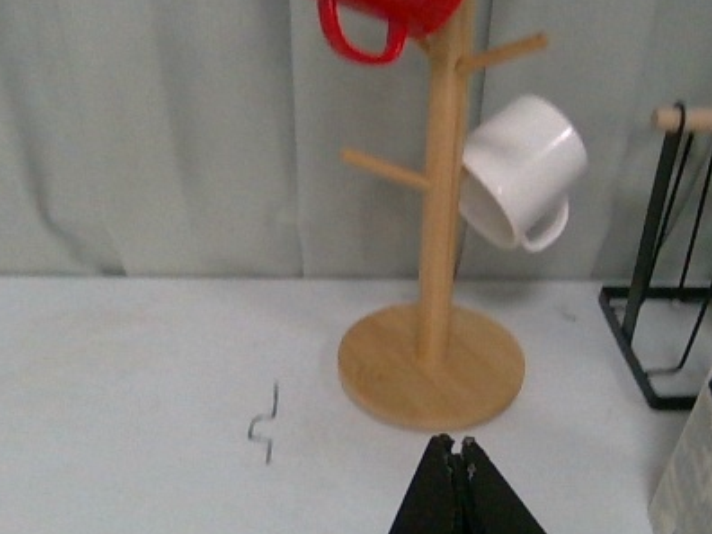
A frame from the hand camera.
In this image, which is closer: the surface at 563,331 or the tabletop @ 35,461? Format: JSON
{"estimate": "tabletop @ 35,461"}
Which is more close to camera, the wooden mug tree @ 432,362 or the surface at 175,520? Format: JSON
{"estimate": "surface at 175,520"}
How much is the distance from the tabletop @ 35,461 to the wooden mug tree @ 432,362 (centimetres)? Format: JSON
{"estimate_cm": 24.8}
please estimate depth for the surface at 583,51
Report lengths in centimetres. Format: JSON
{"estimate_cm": 44.8}
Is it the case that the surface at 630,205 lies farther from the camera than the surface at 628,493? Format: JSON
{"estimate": true}
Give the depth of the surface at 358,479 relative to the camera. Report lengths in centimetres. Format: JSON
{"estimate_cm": 40.5}
